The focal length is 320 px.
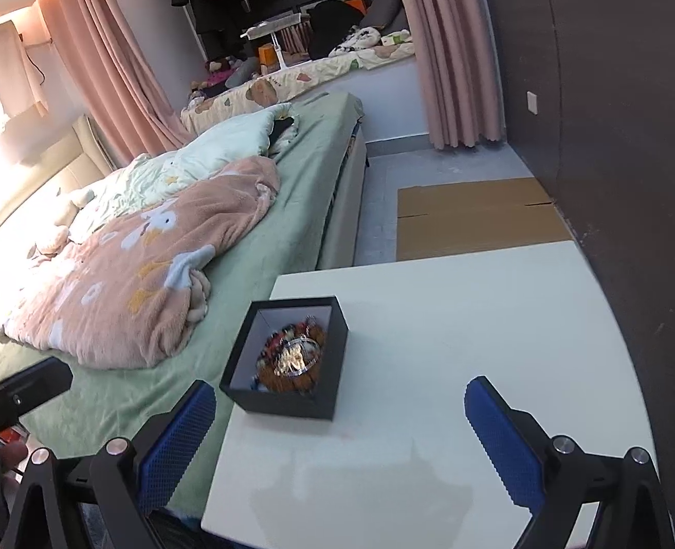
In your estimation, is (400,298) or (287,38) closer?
(400,298)

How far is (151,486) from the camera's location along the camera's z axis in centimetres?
5.9

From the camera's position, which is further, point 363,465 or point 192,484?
point 192,484

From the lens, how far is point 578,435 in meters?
0.196

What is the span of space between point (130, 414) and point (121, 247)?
1.377 feet

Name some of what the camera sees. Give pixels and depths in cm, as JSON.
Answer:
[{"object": "box", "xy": [288, 403], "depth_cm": 27.9}]

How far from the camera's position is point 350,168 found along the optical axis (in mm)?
1190

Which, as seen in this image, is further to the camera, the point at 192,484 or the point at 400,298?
the point at 400,298

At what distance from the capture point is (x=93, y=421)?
0.371 metres

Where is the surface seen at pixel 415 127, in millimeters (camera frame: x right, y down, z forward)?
(456, -866, 1686)

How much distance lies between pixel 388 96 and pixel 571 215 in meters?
1.171

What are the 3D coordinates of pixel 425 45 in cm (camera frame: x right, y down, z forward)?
(42.2, -112.1, 120.1)

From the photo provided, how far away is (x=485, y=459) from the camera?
0.219 metres

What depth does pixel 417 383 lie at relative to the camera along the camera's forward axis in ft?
0.980

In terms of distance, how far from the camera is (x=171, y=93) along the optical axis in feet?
5.892

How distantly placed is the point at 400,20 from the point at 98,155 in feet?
7.775

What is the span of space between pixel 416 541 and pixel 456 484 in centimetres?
6.1

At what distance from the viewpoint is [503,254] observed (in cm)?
38.5
